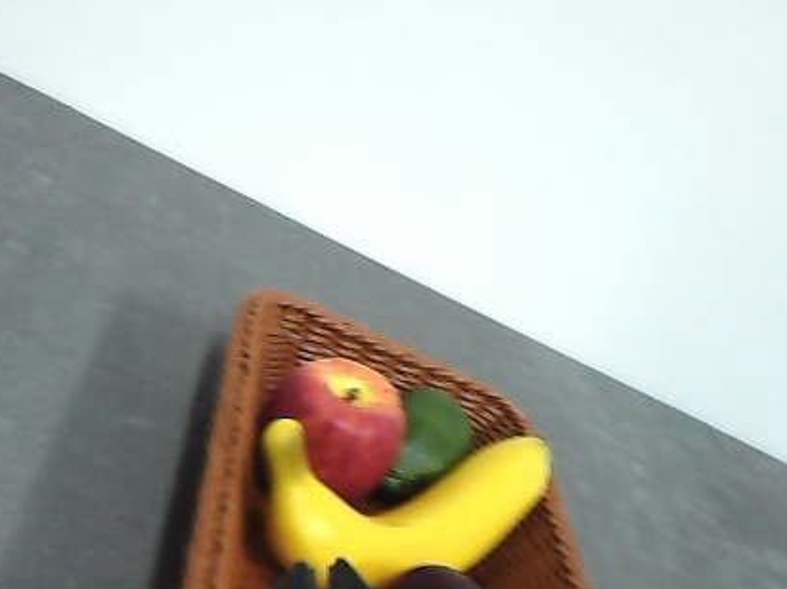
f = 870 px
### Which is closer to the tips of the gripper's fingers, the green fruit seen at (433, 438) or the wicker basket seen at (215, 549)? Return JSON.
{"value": "wicker basket"}

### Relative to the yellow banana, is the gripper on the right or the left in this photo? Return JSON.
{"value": "left"}

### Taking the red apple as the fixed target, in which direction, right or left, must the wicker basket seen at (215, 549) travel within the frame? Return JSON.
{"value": "right"}

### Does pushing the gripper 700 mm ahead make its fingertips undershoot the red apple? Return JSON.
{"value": false}

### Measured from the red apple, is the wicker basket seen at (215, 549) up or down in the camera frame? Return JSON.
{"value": "down"}

